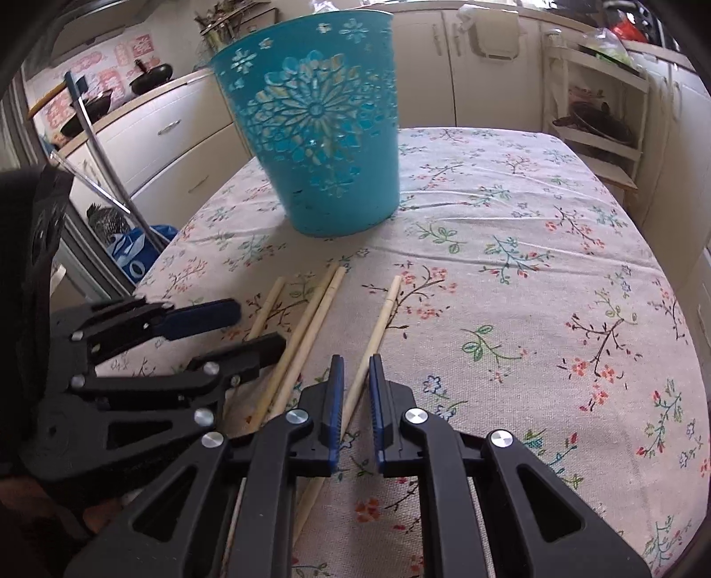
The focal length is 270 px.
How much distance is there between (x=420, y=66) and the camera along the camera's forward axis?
2.441 ft

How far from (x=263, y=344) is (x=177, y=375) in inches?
2.05

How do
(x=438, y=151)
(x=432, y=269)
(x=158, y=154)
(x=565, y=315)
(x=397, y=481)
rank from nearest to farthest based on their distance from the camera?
(x=397, y=481), (x=565, y=315), (x=432, y=269), (x=438, y=151), (x=158, y=154)

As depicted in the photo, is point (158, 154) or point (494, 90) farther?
point (158, 154)

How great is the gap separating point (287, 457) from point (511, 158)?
1.090 ft

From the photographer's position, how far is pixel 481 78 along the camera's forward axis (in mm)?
693

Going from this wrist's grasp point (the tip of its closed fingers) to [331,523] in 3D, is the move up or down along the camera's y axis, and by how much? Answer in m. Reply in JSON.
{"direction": "down", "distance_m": 0.056}

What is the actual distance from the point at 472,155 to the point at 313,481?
325 millimetres

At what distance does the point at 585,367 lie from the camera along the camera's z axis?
0.325 feet

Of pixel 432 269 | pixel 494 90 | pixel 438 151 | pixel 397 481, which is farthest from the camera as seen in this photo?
pixel 494 90

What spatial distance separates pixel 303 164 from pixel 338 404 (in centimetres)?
14.2

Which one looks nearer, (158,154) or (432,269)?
(432,269)

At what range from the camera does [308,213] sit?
192 mm

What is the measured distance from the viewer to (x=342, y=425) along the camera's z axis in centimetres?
11.4

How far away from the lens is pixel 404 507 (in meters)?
0.084

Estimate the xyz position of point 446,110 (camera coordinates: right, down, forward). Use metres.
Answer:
(0.359, -0.748, 0.867)

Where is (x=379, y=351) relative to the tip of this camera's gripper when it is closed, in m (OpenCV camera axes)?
(0.010, -0.009, 0.007)

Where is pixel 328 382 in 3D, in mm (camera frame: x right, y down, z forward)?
(-11, 32, 100)

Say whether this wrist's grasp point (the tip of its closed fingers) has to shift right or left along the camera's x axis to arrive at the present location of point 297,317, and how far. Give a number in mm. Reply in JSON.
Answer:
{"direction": "left", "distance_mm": 37}

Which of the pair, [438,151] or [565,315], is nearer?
[565,315]

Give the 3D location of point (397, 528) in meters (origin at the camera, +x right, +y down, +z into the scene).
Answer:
(0.016, 0.091, 0.078)

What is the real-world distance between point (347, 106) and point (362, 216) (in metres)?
0.083

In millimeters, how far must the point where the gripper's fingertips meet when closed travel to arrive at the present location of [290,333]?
50

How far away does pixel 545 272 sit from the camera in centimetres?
14.3

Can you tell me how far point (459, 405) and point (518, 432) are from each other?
31 mm

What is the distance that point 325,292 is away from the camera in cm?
17.0

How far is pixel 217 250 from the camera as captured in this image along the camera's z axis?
23.2 cm
